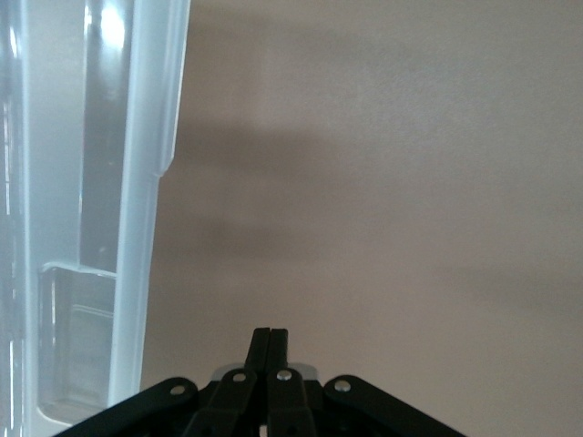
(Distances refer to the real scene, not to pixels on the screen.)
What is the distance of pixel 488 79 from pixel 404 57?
0.069m

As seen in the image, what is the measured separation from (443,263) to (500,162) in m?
0.099

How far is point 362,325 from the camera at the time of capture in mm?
343

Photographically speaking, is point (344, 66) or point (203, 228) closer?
point (344, 66)

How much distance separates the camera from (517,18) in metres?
0.266

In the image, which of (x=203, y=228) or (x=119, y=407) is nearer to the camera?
(x=119, y=407)

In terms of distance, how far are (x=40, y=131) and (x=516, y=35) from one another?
1.265 ft

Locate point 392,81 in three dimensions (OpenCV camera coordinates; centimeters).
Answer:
(8.0, -11.3, 28.5)

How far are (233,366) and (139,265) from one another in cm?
18.4

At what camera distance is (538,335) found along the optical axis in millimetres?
330

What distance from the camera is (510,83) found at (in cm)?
27.8

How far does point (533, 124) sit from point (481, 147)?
0.141ft

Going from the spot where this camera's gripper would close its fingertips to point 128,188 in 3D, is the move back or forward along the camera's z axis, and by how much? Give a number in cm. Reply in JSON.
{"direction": "forward", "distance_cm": 3.1}

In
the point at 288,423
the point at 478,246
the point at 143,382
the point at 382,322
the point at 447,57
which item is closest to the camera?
the point at 288,423

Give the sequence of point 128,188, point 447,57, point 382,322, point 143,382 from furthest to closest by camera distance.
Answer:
point 143,382 > point 382,322 > point 447,57 > point 128,188

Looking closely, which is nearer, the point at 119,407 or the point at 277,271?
the point at 119,407

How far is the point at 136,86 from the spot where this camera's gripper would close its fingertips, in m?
0.142

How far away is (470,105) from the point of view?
0.933 ft

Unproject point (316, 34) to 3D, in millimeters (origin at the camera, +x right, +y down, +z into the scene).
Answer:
(18, -149, 281)

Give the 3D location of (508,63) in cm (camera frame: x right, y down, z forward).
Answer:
(16.9, -12.3, 27.4)

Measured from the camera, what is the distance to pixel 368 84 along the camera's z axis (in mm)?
287

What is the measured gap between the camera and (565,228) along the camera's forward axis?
303mm

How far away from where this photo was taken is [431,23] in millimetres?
272

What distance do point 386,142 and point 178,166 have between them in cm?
18.4

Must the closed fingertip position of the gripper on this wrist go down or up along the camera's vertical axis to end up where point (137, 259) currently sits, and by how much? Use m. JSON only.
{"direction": "up", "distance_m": 0.033}

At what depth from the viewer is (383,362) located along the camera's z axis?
351 mm

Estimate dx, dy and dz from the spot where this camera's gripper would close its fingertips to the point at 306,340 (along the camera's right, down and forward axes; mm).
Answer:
(23, 60, 188)
